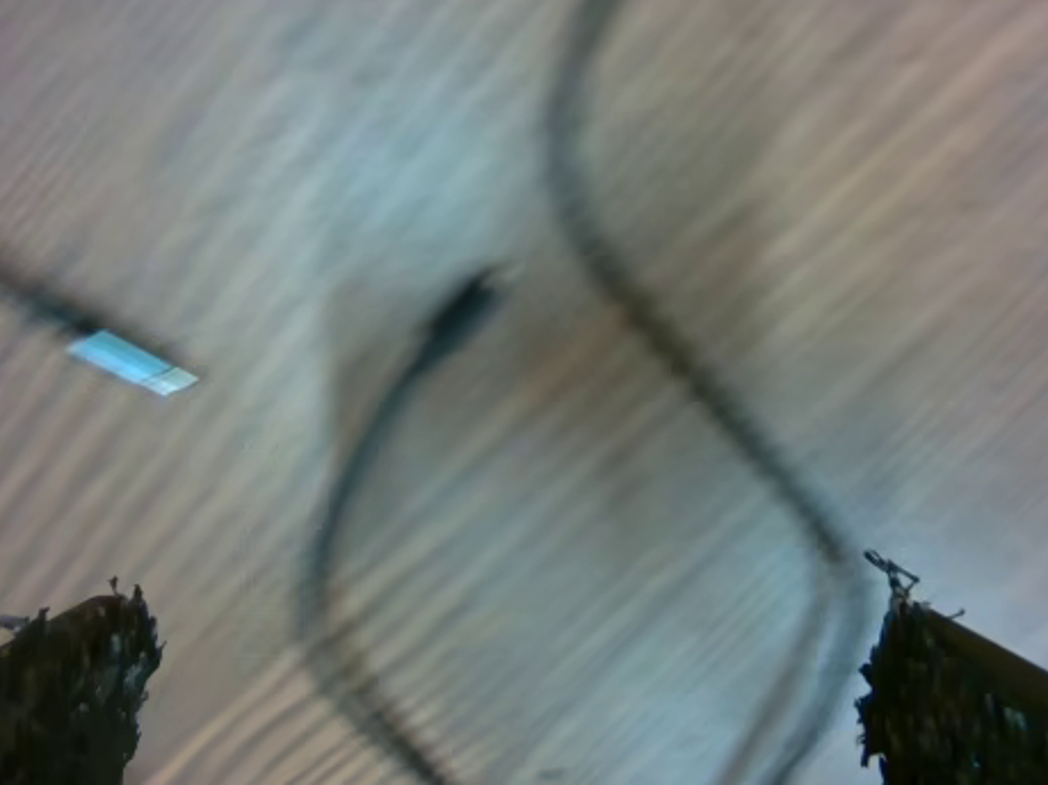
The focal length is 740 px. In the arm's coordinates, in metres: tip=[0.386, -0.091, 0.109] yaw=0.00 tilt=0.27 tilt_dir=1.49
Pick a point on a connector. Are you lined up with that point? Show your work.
Connector: at (101, 350)
Where the gripper would land: (511, 428)
Gap right in the image ≈ -0.115 m
Gap up in the image ≈ 0.022 m
Image right, in the arm's axes = (cos(yaw), sin(yaw)) = (cos(0.00), sin(0.00)) = (1.000, 0.000)
Image up, in the arm's axes = (-sin(yaw), cos(yaw)) = (0.000, 1.000)
Move = gap right × image right + gap up × image up = -0.115 × (1.000, 0.000) + 0.022 × (0.000, 1.000) = (-0.115, 0.022) m
Goal = tip + move = (0.386, -0.091) + (-0.115, 0.022) = (0.271, -0.069) m
Distance to move = √((-0.115)² + 0.022²) = 0.117 m
Lined up (within 0.02 m)? 0.117 ≥ 0.02, so no
